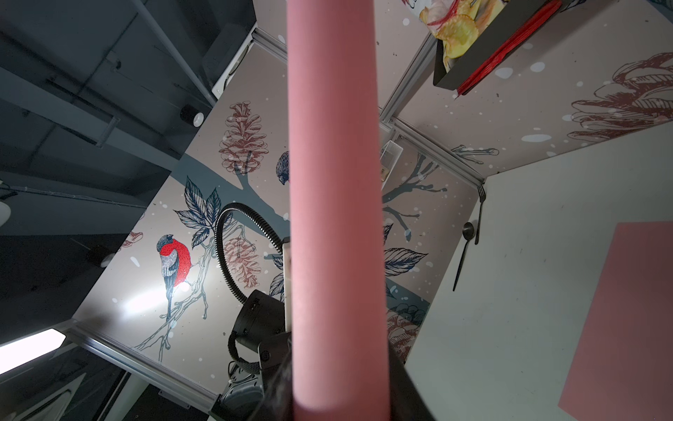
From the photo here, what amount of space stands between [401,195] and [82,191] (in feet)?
10.107

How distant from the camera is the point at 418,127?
0.846 m

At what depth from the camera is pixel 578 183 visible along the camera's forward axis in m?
0.505

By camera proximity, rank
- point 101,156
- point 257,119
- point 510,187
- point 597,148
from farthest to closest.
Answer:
point 101,156 > point 257,119 > point 510,187 > point 597,148

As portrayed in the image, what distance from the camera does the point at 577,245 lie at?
444mm

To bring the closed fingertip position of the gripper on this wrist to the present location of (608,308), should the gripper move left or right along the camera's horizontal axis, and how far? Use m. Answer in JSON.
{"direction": "right", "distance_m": 0.412}

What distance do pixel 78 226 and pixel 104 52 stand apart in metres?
1.496

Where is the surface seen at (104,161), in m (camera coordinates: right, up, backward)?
(-2.634, 0.486, -2.657)

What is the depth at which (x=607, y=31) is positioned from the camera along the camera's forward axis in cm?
39.1

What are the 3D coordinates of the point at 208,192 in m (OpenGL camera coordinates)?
(-0.432, 0.047, -0.792)

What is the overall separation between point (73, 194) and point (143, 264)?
7.495 feet

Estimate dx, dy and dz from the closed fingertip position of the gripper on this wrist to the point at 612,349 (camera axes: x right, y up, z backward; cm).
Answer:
(38.8, -13.7, -23.9)

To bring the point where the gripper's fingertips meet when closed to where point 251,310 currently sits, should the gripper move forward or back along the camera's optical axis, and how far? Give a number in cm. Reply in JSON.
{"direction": "forward", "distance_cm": 18.9}

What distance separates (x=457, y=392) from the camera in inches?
20.49

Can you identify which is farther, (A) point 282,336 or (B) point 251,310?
(B) point 251,310

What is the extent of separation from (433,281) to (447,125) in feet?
1.655

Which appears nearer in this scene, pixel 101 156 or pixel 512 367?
pixel 512 367

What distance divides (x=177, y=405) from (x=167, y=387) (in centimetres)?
17.7

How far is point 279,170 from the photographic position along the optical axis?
825mm

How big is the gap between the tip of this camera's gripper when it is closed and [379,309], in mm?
38

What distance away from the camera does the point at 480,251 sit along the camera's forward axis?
0.676 metres

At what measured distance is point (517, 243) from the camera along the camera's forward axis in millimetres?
569

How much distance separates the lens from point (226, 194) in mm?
798

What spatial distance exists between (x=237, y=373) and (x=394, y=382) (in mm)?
495

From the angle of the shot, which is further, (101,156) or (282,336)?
(101,156)

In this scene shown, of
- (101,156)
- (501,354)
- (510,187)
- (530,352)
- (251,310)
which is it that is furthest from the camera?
(101,156)

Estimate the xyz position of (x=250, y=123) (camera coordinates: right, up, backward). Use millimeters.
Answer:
(-302, 273, -822)
